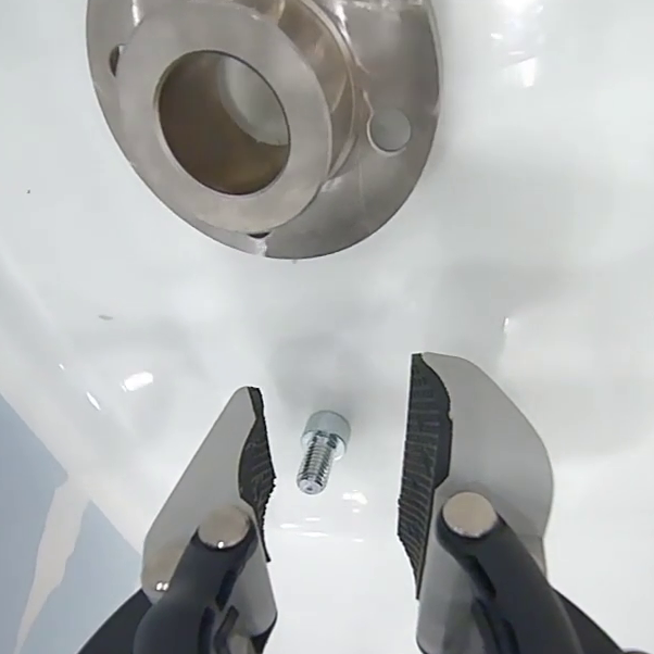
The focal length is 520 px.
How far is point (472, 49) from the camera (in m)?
0.078
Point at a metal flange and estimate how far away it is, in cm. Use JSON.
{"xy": [261, 39], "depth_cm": 6.1}
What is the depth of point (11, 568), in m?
0.148
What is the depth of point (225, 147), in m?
0.084
